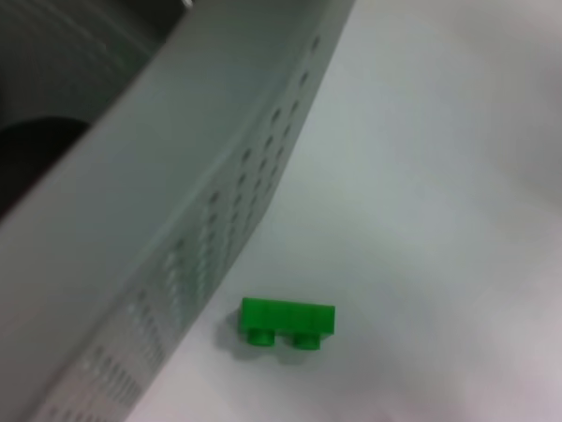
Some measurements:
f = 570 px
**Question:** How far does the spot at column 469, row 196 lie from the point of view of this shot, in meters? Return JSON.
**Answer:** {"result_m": 0.233}

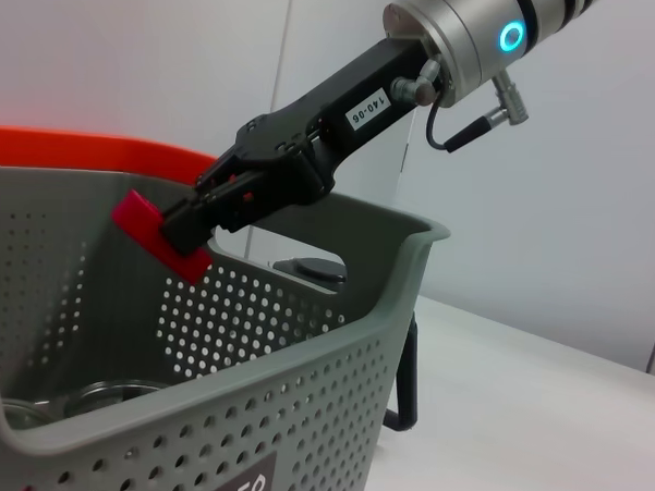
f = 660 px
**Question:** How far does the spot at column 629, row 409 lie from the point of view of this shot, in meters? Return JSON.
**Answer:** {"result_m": 0.693}

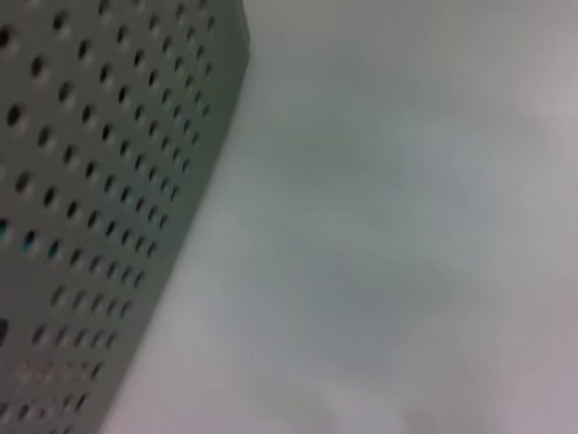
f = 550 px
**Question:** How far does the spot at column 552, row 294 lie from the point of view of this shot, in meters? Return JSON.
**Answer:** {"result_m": 0.199}

